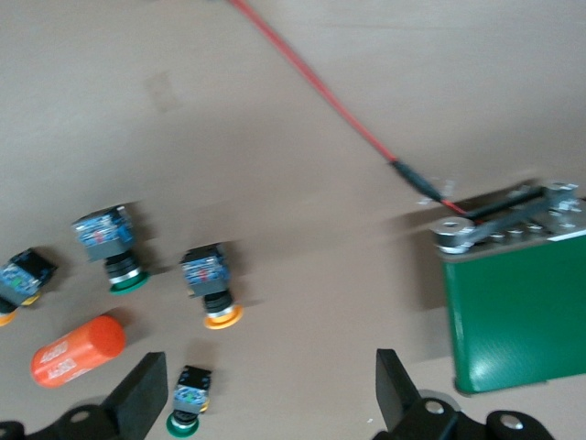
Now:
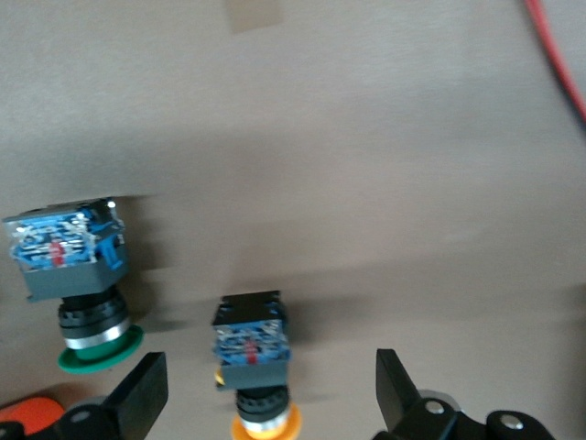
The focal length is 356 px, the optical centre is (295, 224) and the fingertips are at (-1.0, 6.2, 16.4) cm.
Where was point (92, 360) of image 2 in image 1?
[124, 288]
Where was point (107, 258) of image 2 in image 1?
[123, 236]
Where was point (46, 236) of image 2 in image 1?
[92, 229]
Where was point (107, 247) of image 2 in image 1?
[121, 231]
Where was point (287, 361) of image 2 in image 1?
[224, 278]
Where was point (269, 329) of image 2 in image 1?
[211, 262]
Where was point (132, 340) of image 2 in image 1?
[143, 277]
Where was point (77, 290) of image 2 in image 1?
[111, 253]
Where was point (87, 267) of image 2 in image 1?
[113, 241]
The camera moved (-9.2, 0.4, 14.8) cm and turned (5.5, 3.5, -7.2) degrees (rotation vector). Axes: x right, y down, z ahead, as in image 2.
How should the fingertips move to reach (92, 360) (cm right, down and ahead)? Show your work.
Match in image 1: (124, 288)
Lens distortion: small
Corrected for the turn = (124, 288) rotated by (-5.5, -3.5, 7.2) degrees = (83, 302)
Shift in y = 302 − 360 = -58 px
Pixels from centre = 302 − 224 = 78 px
Depth = (focal length × move down − pixels from centre × move ahead) ÷ shift = (356 × 0.4 − 78 × 14.8) ÷ (-58) = (142.4 − 1154.4) ÷ (-58) = -1012 ÷ (-58) = 17.4 cm
Right of the camera ≈ -10.1 cm
Down from the camera ≈ 6.8 cm
Offset = (right, down, depth) − fingertips = (-10.1, 6.8, 17.4) − (-1.0, 6.2, 16.4) = (-9.1, 0.6, 1.0) cm
Between the fingers? no
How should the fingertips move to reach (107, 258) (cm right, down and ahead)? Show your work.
Match in image 1: (123, 236)
Lens distortion: small, but there's too little parallax to triangulate reliably
Depth by eye ≈ 16.3 cm
Right of the camera = (x − centre x) × depth ÷ focal length = (107 − 295) × 16.3 ÷ 356 = -8.6 cm
Down from the camera = (y − centre y) × depth ÷ focal length = (258 − 224) × 16.3 ÷ 356 = 1.6 cm
Offset = (right, down, depth) − fingertips = (-8.6, 1.6, 16.3) − (-1.0, 6.2, 16.4) = (-7.6, -4.6, -0.1) cm
Between the fingers? no
